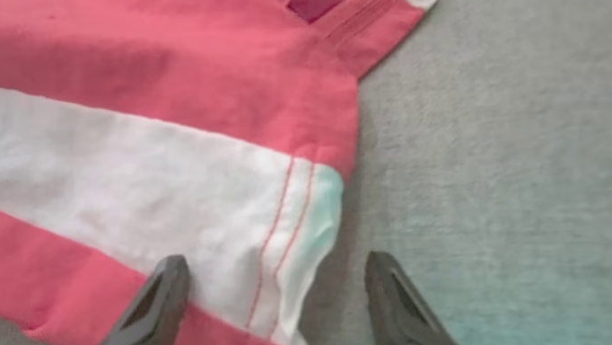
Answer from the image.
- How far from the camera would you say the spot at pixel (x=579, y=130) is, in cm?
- 12.5 cm
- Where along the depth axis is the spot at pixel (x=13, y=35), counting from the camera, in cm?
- 12.5 cm
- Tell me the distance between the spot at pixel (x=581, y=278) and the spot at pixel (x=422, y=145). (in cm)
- 5.4 cm
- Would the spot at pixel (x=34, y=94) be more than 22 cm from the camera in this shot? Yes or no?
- no
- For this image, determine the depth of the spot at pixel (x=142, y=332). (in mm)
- 77 mm
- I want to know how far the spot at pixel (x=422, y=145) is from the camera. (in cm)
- 13.5 cm
